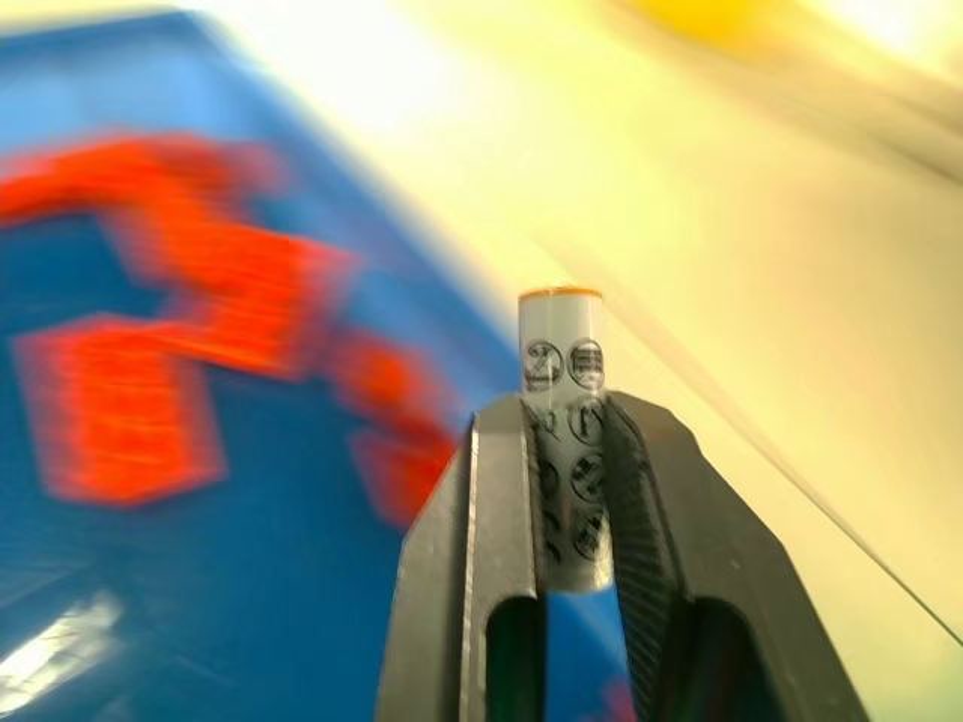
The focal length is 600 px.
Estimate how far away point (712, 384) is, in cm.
24.9
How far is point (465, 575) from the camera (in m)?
0.060
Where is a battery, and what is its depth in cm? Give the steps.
Position in the image: (560, 316)
Opposite edges: (559, 284), (570, 590)
Apparent size = √((570 - 559)² + (590 - 284)²) = 306 px
Real size ≈ 4.7 cm
Depth = focal length × real size / apparent size = 600 × 4.7 / 306 = 9.2 cm
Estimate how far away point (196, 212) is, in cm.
23.4
